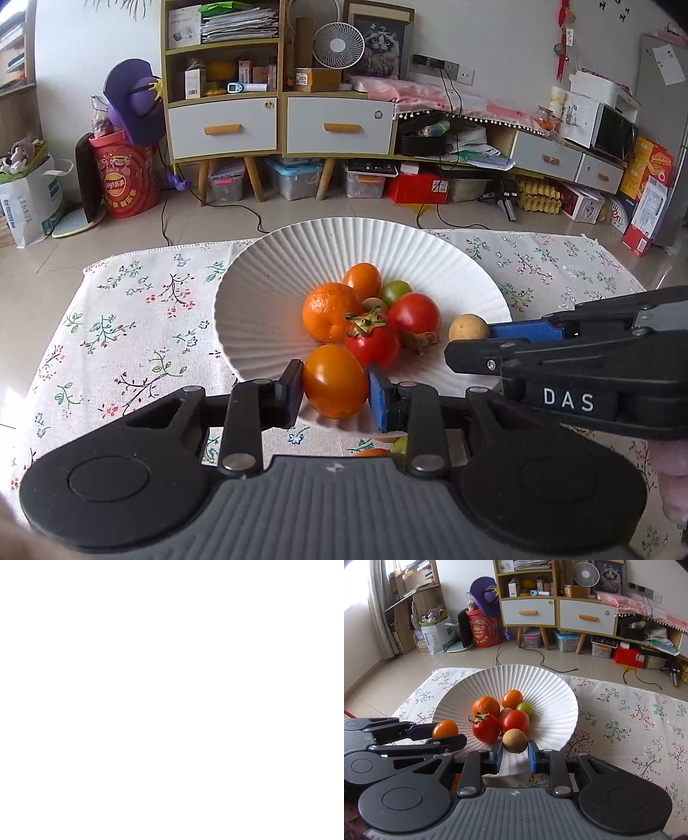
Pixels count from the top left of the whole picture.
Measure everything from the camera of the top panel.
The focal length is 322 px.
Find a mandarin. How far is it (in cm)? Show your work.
Pixel: (328, 313)
Endpoints: (313, 337), (347, 285)
Span in pixels = sqrt((347 - 313)^2 + (337 - 285)^2) = 62 px
Actual span ≈ 4.1 cm
Distance from the camera = focal length * actual span / span in pixels = 322 * 4.1 / 62 = 21.3 cm
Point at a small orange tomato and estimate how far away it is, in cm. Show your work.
Pixel: (363, 280)
Endpoints: (350, 267), (379, 294)
Span in pixels = sqrt((379 - 350)^2 + (294 - 267)^2) = 40 px
Actual span ≈ 3.0 cm
Distance from the camera = focal length * actual span / span in pixels = 322 * 3.0 / 40 = 24.1 cm
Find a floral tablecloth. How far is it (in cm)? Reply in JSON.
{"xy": [130, 310], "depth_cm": 24.4}
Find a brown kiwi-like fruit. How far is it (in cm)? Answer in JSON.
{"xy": [467, 327], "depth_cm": 16.3}
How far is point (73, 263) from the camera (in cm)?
80.9
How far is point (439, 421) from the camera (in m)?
0.077
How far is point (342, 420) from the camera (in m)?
0.147
